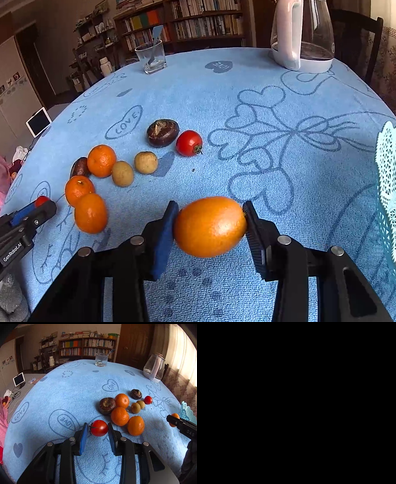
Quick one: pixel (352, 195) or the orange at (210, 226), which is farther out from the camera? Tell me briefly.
The more distant is pixel (352, 195).
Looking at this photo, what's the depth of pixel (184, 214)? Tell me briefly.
About 4.0 inches from the camera.
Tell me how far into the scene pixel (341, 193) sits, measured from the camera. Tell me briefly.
About 5.2 inches from the camera.
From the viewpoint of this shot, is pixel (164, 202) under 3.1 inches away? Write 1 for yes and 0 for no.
0
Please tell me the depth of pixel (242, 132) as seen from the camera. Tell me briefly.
Its depth is about 8.3 inches.
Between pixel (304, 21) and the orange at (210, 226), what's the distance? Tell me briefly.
They're about 15.6 inches apart.
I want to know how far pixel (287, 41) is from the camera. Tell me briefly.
9.4 inches or so.
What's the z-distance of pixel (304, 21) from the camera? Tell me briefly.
Looks like 9.3 inches.
